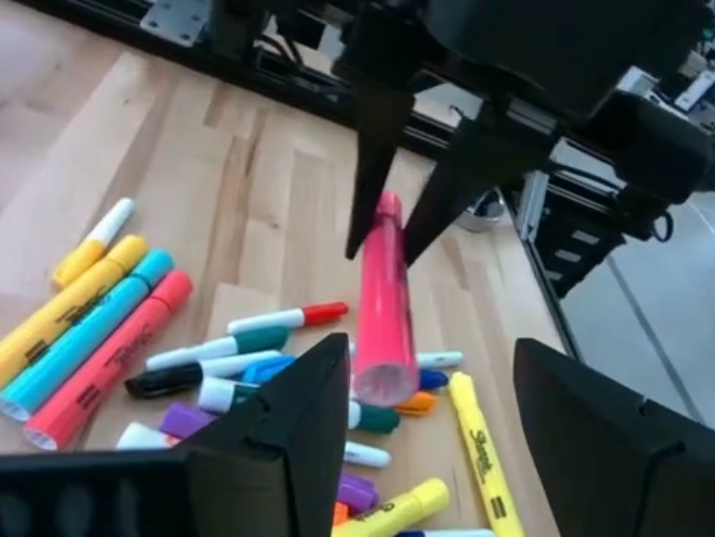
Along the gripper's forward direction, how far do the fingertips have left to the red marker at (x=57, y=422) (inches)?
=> Looks like 3.3 inches.
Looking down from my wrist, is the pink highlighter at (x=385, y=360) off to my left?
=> yes
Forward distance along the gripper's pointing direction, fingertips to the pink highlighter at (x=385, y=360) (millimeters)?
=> That'd be 26 millimeters.
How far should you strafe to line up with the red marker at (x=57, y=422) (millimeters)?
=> For the red marker at (x=57, y=422): 163 millimeters left.
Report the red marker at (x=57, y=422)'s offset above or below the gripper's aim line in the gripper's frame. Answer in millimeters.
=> The gripper's vertical error to the red marker at (x=57, y=422), expressed in its own frame, is 82 millimeters down.
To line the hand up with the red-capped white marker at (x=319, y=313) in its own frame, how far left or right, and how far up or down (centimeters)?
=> The gripper should go 6.4 centimeters left and 8.7 centimeters down.
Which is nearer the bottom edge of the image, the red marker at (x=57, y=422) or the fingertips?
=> The red marker at (x=57, y=422) is nearer the bottom of the image than the fingertips.
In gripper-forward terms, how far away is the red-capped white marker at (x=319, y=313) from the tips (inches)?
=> Estimated 8.3 inches.
